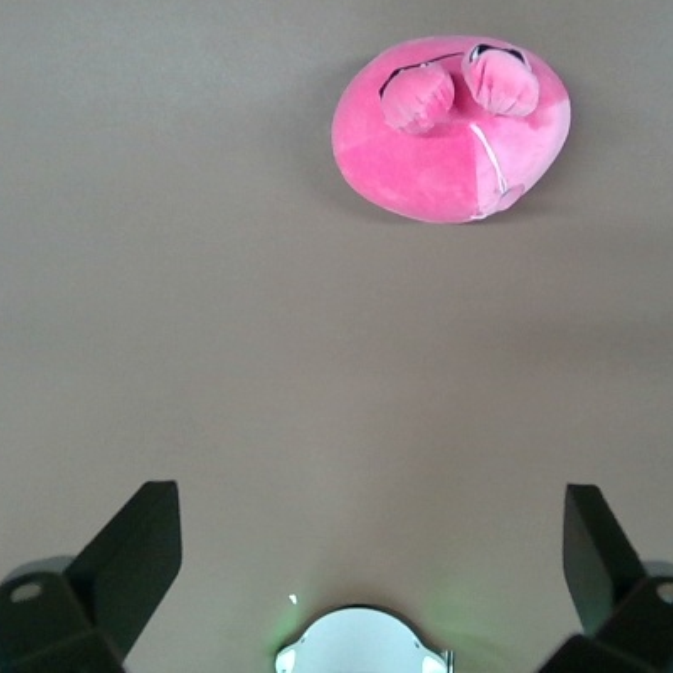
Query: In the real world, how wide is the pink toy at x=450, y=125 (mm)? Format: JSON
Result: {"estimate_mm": 186}
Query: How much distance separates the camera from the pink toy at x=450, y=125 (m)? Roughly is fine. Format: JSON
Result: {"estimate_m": 0.46}
